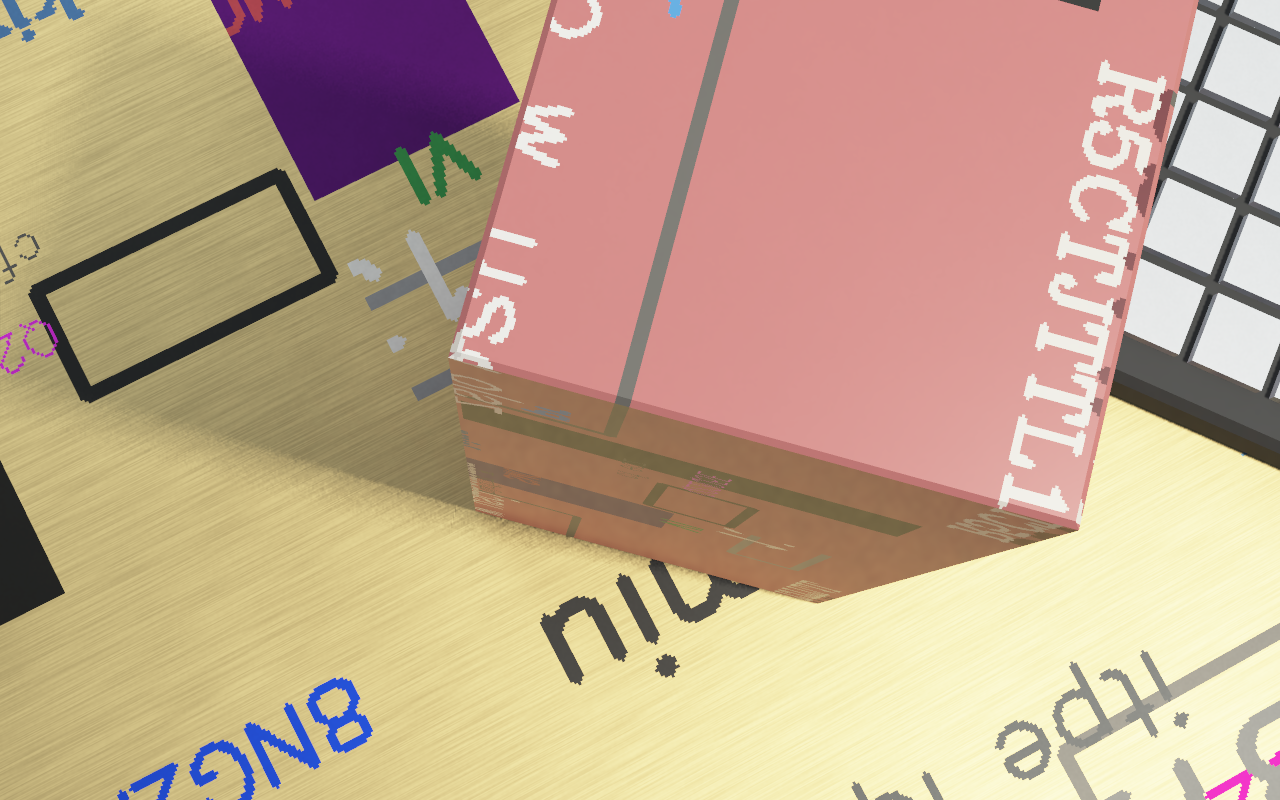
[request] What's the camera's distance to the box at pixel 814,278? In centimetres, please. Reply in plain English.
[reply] It's about 21.8 cm away.
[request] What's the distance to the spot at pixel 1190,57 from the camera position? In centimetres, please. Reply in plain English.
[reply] Roughly 40.7 cm from the viewpoint.
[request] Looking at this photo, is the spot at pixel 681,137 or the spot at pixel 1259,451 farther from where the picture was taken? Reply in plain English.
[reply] The spot at pixel 1259,451 is the farther one.
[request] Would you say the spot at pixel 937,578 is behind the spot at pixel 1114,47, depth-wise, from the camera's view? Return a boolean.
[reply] true
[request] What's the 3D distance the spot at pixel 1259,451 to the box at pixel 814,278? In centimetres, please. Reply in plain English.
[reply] ~22.0 cm
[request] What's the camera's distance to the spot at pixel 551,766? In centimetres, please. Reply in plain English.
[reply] Its depth is about 39.1 cm.
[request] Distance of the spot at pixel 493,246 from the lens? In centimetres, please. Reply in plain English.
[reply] The depth is 21.6 cm.
